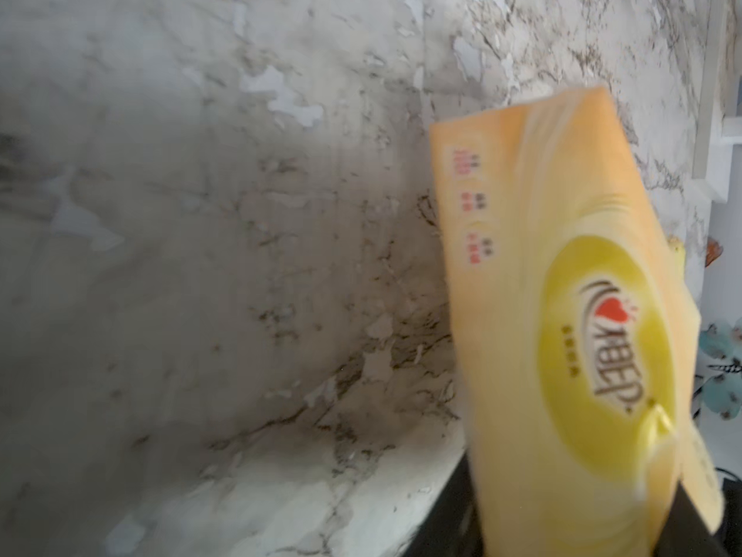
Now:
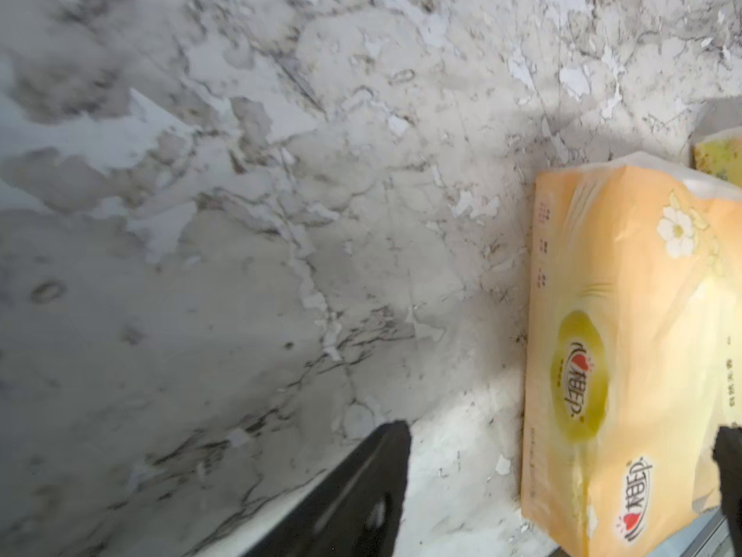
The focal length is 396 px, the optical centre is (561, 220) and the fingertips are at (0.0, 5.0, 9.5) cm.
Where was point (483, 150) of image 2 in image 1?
[327, 42]
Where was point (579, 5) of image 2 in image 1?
out of view
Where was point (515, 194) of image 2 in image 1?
[350, 122]
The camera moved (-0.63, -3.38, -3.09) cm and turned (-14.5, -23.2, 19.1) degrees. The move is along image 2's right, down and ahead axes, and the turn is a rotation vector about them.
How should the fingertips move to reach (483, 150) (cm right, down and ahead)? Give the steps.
In image 1: (327, 42)
Lens distortion: small
Corrected for the turn = (327, 42) rotated by (14.5, 23.2, -19.1) degrees = (436, 11)
Disparity in y = 11 - 150 = -139 px
Pixels from centre = 11 - 220 = -209 px
Depth = (focal length × move down - pixels from centre × move ahead) / disparity = (396 × (-3.38) - (-209) × (-3.09)) / (-139) = (-1338.48 - 645.81) / (-139) = -1984.29 / (-139) = 14.3 cm
Right of the camera = (x - centre x) × depth / focal length = (483 - 561) × 14.3 / 396 = -2.8 cm
Down from the camera = (y - centre y) × depth / focal length = (150 - 220) × 14.3 / 396 = -2.5 cm
From the fingertips = (right, down, depth) - fingertips = (-2.8, -2.5, 14.3) - (0.0, 5.0, 9.5) = (-2.8, -7.5, 4.8) cm
Between the fingers? no
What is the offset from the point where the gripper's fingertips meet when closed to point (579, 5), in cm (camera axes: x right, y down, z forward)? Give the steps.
In image 1: out of view, so can't triangulate
Depth by eye ≈ 17.3 cm
Right of the camera ≈ 0.8 cm
Down from the camera ≈ -8.8 cm
From the fingertips = (right, down, depth) - fingertips = (0.8, -8.8, 17.3) - (0.0, 5.0, 9.5) = (0.8, -13.8, 7.8) cm
Between the fingers? no
